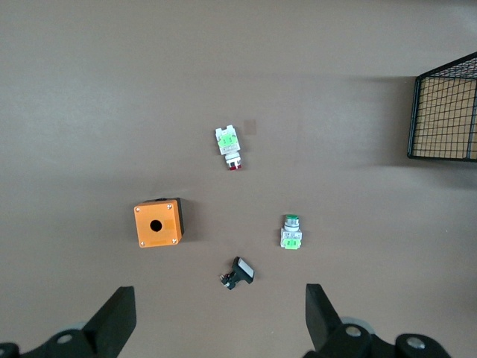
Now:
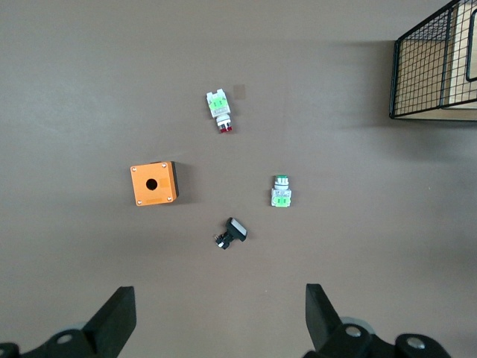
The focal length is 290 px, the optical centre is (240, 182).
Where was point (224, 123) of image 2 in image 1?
[234, 161]
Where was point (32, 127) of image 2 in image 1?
[32, 159]
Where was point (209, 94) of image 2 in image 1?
[218, 130]
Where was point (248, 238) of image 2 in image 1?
[255, 279]
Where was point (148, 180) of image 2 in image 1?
[152, 222]
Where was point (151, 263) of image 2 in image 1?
[154, 301]
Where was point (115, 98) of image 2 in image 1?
[120, 131]
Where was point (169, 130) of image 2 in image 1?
[175, 166]
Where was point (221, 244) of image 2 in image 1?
[227, 284]
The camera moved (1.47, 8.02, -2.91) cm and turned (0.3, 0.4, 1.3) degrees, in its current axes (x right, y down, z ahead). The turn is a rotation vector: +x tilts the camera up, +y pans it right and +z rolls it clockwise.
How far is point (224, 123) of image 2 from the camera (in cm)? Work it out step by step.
Same point in image 1: (234, 161)
Lens distortion: small
Without the rotation = (234, 161) rotated by (-0.3, -0.4, -1.3) degrees = (232, 163)
Parallax in y = 163 - 123 = 40 px
Pixels from centre = 163 - 182 = -19 px
Depth = (focal length * move down - pixels from centre * move ahead) / parallax = (290 * 8.02 - (-19) * (-2.91)) / 40 = (2325.8 - 55.29) / 40 = 2270.51 / 40 = 56.8 cm
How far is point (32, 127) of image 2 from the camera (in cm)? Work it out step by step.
Same point in image 1: (32, 159)
Lens distortion: small
Without the rotation = (32, 159) rotated by (-0.3, -0.4, -1.3) degrees = (29, 165)
Parallax in y = 165 - 127 = 38 px
Pixels from centre = 165 - 182 = -17 px
Depth = (focal length * move down - pixels from centre * move ahead) / parallax = (290 * 8.02 - (-17) * (-2.91)) / 38 = (2325.8 - 49.47) / 38 = 2276.33 / 38 = 59.9 cm
